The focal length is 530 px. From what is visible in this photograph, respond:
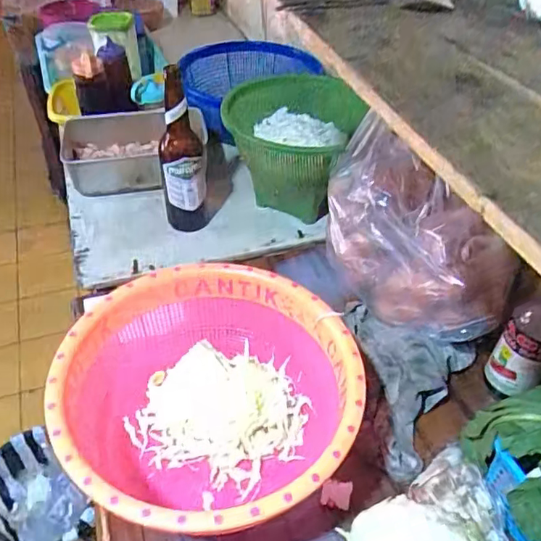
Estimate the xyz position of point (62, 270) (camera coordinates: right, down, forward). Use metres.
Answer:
(-0.738, 0.001, 1.884)

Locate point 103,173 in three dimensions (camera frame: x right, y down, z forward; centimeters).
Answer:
(-30.7, -17.8, 97.4)

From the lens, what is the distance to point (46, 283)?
1.831 metres

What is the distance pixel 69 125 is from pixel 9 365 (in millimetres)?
893

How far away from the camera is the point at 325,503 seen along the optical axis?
0.596 meters

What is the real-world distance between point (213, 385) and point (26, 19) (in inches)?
61.55

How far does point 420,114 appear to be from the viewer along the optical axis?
14.23 inches

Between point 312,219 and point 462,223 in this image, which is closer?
point 462,223

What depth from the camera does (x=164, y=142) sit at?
867 mm

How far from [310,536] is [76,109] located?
0.961 m

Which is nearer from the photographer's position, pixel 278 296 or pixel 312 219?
pixel 278 296

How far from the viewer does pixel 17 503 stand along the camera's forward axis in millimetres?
1147

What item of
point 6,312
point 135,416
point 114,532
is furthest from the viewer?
point 6,312

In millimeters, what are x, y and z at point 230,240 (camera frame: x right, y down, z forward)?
(-69, -53, 926)

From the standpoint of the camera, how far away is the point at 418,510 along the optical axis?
52.4 centimetres

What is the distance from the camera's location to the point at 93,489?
460mm

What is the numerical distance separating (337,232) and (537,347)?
32.3 cm

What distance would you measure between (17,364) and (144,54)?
981 millimetres

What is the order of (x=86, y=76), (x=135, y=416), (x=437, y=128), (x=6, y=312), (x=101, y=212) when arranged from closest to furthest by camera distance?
1. (x=437, y=128)
2. (x=135, y=416)
3. (x=101, y=212)
4. (x=86, y=76)
5. (x=6, y=312)

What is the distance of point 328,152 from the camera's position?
2.693ft

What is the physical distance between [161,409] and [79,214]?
1.410 ft

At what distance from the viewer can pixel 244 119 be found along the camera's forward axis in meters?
1.037

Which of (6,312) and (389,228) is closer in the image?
(389,228)
